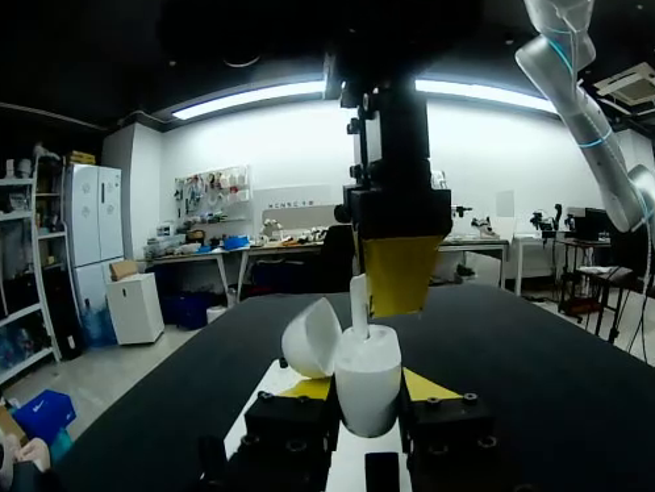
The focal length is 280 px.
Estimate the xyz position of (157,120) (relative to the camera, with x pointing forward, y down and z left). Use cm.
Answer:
(313.7, -180.3, 250.4)

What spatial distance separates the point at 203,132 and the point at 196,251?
1.67 metres

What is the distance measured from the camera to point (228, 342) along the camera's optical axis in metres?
0.44

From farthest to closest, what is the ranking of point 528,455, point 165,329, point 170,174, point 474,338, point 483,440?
point 170,174, point 165,329, point 474,338, point 528,455, point 483,440

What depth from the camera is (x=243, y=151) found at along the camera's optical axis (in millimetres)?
3228

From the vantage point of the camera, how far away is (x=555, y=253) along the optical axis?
8.997ft

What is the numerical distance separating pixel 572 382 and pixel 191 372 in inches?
19.60

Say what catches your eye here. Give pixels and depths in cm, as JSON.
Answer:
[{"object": "open case", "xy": [367, 390], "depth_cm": 8.7}, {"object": "earbud", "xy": [357, 301], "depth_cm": 10.6}]

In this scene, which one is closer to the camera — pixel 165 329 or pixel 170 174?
pixel 165 329

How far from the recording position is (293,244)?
2.71 m

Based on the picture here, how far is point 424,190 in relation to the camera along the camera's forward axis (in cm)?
7.3

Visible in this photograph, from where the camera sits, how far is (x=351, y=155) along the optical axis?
10.053 ft

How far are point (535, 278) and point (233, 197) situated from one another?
4.08 m

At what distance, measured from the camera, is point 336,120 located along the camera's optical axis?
3.08 m

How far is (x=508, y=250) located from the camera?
6.953ft

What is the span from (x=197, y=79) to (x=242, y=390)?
3.50 m

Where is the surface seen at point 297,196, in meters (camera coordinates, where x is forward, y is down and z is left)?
(3.152, -0.565, 0.347)

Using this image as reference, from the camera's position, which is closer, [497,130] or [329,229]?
[329,229]
